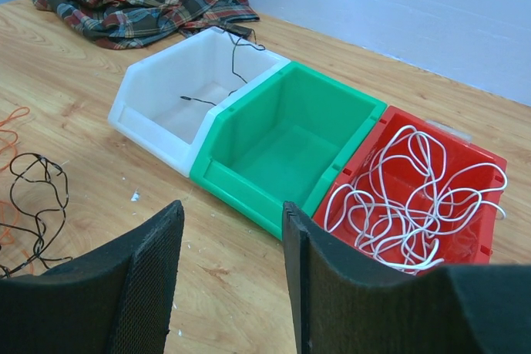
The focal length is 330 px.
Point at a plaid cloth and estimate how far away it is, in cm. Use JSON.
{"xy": [126, 15], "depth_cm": 53.9}
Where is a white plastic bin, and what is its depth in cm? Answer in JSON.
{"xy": [139, 109], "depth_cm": 37.8}
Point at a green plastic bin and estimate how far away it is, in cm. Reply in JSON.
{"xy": [284, 137], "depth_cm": 41.1}
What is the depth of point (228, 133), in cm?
32.2
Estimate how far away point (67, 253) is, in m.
0.29
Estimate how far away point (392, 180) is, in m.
0.35
